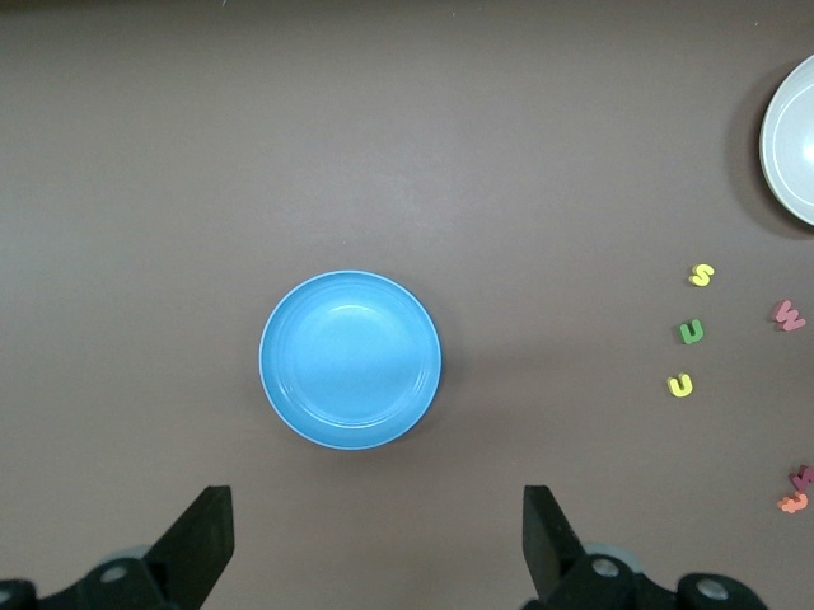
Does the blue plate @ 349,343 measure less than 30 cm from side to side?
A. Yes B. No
A

